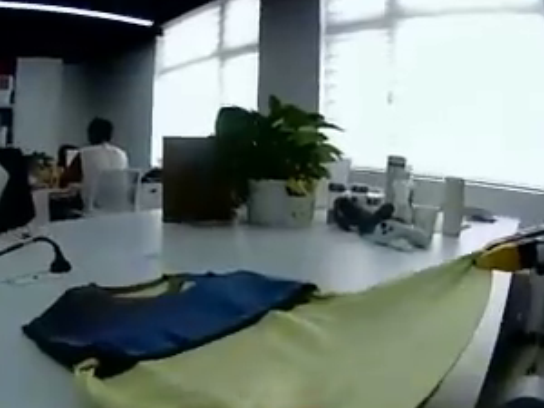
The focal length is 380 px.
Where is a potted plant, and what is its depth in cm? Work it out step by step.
Location: (278, 153)
Opposite edges: (226, 174), (338, 151)
Apparent size = √((338 - 226)² + (174 - 151)²) = 114 px
Actual size ≈ 32.7 cm
Distance from the camera = focal length · actual size / apparent size = 380 · 32.7 / 114 = 109.0 cm
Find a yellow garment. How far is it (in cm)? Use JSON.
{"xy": [269, 365], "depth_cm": 27.4}
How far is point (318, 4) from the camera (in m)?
2.573
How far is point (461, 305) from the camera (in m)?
0.279
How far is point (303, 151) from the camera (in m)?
1.031
